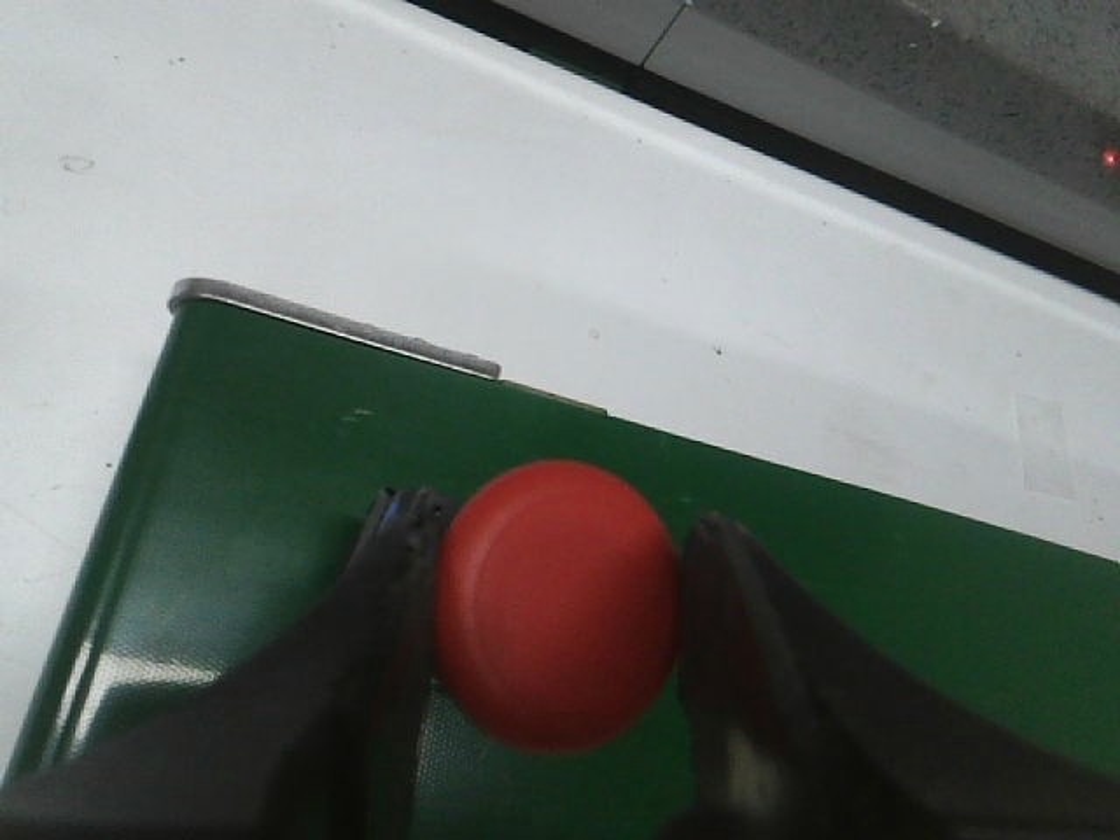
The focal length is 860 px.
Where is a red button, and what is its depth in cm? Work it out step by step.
Location: (557, 564)
Edges: (557, 461), (557, 749)
Apparent span = 749 - 461 = 288 px
Real span ≈ 3.9 cm
Depth = focal length * real span / apparent span = 860 * 3.9 / 288 = 11.6 cm
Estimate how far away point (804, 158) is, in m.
0.404
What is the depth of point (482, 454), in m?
0.217
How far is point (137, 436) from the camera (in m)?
0.193
